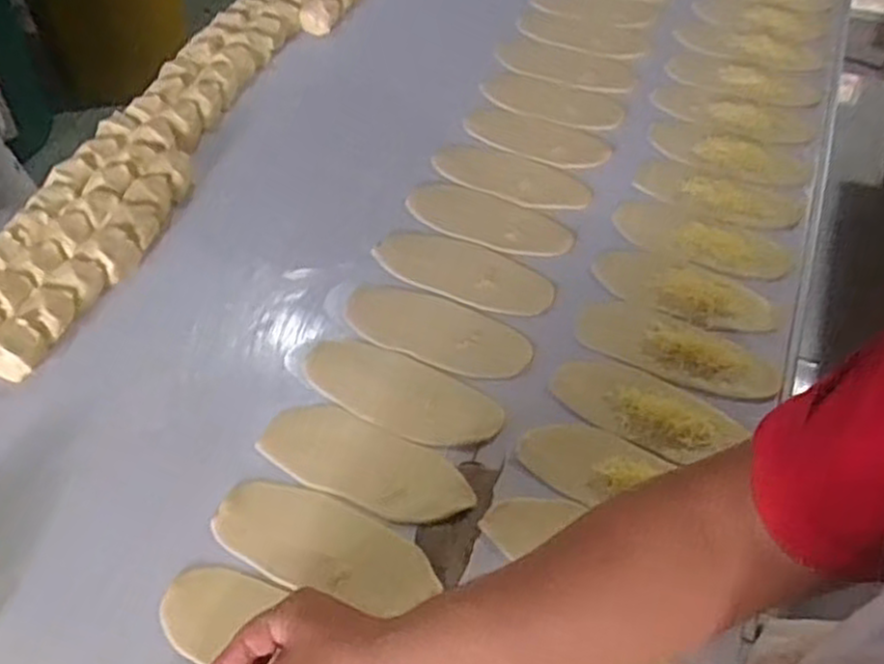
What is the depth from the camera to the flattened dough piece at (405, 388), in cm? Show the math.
Edge pixels: (309, 352), (494, 436)
True size parallel to the image plane: about 18.4 cm
Size in pixels = sqrt((494 - 309)^2 + (436 - 352)^2) = 203 px
Focal length: about 770 px
Distance from the camera = focal length * true size / size in pixels = 770 * 18.4 / 203 = 69.8 cm
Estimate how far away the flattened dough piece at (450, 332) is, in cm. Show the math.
Edge pixels: (348, 299), (526, 367)
True size parallel to the image plane: about 18.3 cm
Size in pixels = sqrt((526 - 348)^2 + (367 - 299)^2) = 191 px
Distance from the camera = focal length * true size / size in pixels = 770 * 18.3 / 191 = 73.8 cm
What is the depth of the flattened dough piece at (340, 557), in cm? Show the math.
Edge pixels: (221, 501), (437, 593)
True size parallel to the image plane: about 18.5 cm
Size in pixels = sqrt((437 - 221)^2 + (593 - 501)^2) = 235 px
Distance from the camera = focal length * true size / size in pixels = 770 * 18.5 / 235 = 60.6 cm
